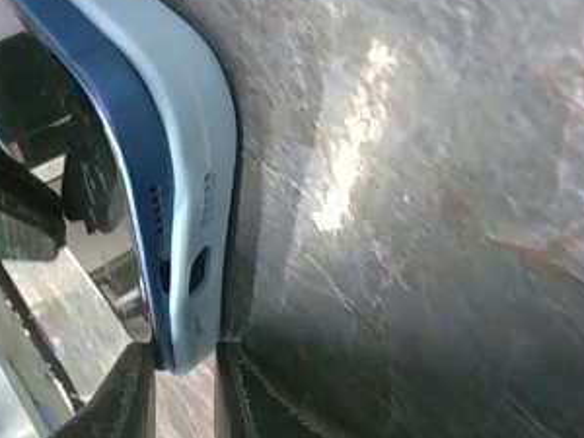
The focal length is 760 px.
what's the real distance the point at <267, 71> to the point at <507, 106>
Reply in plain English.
The segment joining the point at <267, 71> and the point at <507, 106> has a length of 3.8 cm.
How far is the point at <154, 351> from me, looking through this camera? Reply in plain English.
The point at <154, 351> sits 13.6 cm from the camera.
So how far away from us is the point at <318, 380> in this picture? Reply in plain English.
The estimated depth of the point at <318, 380> from the camera is 12.5 cm.
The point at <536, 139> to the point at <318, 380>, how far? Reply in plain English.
The direct distance between the point at <536, 139> and the point at <318, 380> works out to 6.6 cm.
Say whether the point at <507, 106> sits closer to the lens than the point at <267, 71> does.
Yes.
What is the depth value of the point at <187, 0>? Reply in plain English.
The point at <187, 0> is at a depth of 11.1 cm.
